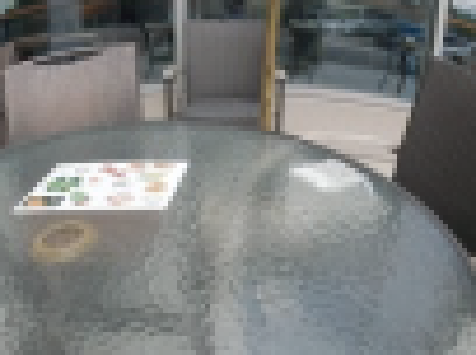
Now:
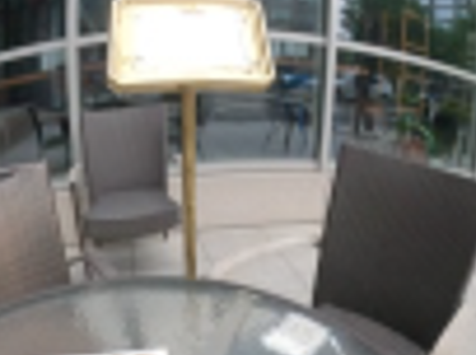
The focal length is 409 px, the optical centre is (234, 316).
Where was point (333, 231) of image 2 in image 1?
[412, 139]
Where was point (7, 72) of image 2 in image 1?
out of view
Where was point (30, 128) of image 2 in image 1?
[139, 39]
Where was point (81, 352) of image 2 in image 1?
[106, 160]
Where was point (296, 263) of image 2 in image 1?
hidden
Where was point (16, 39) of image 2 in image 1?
out of view
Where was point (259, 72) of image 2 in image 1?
out of view
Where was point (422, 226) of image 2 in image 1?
out of view
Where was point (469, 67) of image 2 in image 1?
out of view
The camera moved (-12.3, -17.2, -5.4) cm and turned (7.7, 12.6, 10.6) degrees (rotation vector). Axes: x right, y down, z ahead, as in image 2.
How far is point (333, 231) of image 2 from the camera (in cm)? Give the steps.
Same point in image 1: (412, 139)
Lens distortion: too large to triangulate
Depth ≈ 124.4 cm
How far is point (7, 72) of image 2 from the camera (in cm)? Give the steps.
Same point in image 1: out of view, so can't triangulate
Depth ≈ 219.1 cm
